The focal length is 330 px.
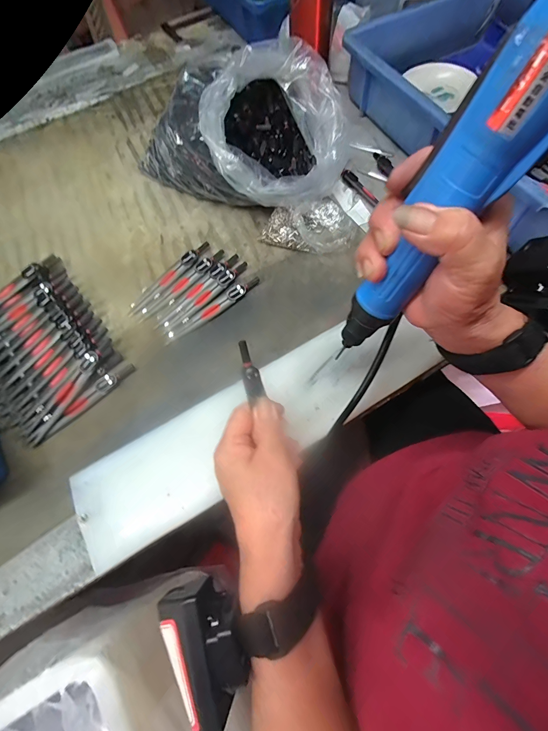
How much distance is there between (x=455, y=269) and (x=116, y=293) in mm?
380

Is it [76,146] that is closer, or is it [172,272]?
[172,272]

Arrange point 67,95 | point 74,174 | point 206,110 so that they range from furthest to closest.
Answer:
point 67,95
point 74,174
point 206,110

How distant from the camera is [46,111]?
55.4 centimetres

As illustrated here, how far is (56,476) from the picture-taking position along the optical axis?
1.071 feet

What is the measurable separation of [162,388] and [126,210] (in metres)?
0.28

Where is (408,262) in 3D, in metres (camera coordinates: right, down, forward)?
(0.080, -0.061, 0.194)

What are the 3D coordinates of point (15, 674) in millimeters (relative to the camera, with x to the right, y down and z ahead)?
(-159, 190, 200)

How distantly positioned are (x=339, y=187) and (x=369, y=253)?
0.31 meters

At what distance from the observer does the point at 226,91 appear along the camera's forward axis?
1.206 ft

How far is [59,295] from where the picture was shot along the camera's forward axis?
14.92 inches

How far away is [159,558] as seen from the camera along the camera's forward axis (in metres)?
0.44

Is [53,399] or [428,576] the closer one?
[428,576]

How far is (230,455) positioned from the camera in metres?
0.23

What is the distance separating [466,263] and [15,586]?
1.415 feet

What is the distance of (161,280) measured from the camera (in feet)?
1.32

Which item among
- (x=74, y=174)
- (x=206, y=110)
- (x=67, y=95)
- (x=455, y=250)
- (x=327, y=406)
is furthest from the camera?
(x=67, y=95)

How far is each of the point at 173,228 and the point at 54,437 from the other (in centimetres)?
29.5

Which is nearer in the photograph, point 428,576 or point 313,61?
point 428,576

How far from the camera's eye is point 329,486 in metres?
0.44

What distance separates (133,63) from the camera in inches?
23.30

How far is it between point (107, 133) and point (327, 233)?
0.40 m

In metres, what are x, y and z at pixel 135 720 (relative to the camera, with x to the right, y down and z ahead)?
(-0.078, 0.202, 0.185)
